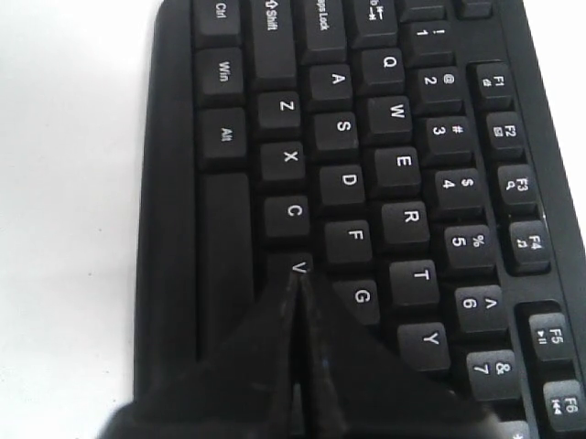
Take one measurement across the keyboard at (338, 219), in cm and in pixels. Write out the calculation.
Real size ≈ 14.5 cm
Opposite edges: (140, 219), (575, 219)
Size in the image = 575 - 140 = 435 px
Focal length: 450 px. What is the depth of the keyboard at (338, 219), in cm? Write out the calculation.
Distance = focal length · real size / size in the image = 450 · 14.5 / 435 = 15.0 cm
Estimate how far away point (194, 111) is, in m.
0.161
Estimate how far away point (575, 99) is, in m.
0.181
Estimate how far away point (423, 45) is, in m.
0.163
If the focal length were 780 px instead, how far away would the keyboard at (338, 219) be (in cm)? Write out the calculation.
Distance = focal length · real size / size in the image = 780 · 14.5 / 435 = 26.0 cm
